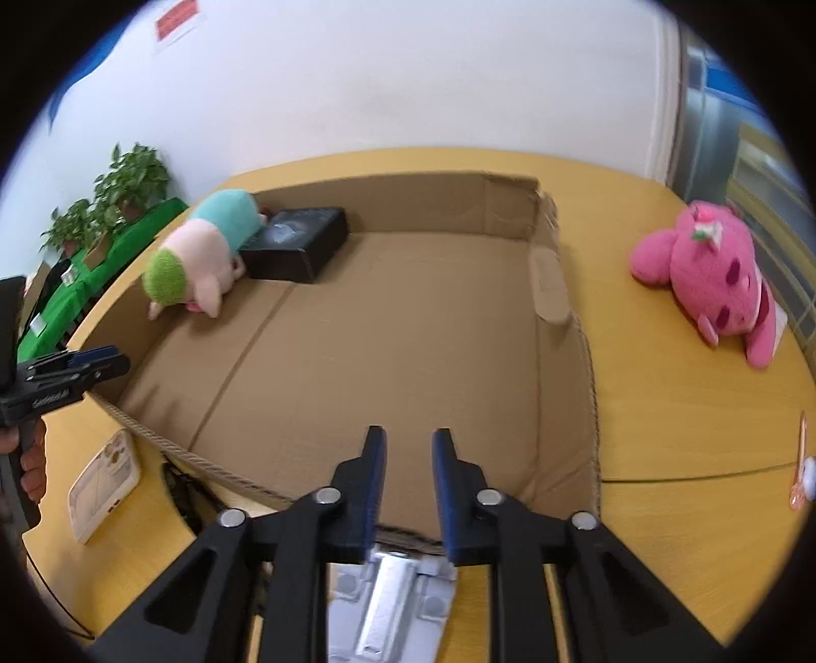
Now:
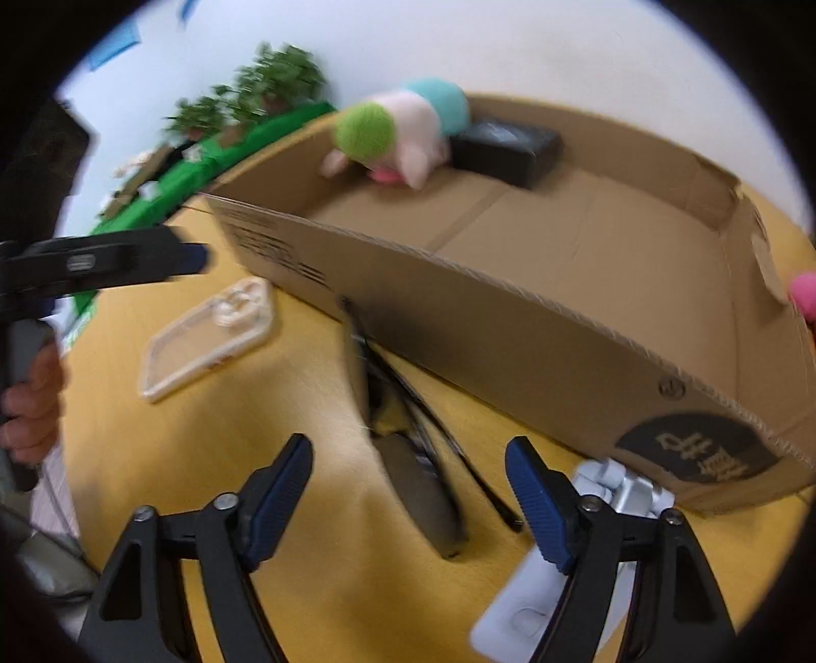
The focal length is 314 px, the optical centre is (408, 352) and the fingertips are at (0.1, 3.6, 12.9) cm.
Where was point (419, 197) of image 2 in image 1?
[223, 321]
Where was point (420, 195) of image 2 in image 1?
[222, 319]
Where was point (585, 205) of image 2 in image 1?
[366, 277]
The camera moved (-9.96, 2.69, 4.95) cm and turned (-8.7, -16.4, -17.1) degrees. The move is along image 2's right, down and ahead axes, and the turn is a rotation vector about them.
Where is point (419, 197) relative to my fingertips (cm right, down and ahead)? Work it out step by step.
Same point in image 1: (223, 321)
Lens distortion: too large to triangulate
Depth by eye ~ 28.0 cm
Right of the camera ~ 1.2 cm
Down from the camera ~ -15.2 cm
From the fingertips = (right, down, depth) - fingertips = (1.2, -15.2, 28.0) - (0.1, 3.6, 12.9) = (1.1, -18.8, 15.1) cm
Between the fingers? no
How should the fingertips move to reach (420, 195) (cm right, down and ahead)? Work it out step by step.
Same point in image 1: (222, 319)
Lens distortion: too large to triangulate
Depth by eye ~ 28.2 cm
Right of the camera ~ 1.2 cm
Down from the camera ~ -15.6 cm
From the fingertips = (right, down, depth) - fingertips = (1.2, -15.6, 28.2) - (0.1, 3.6, 12.9) = (1.1, -19.2, 15.3) cm
Between the fingers? no
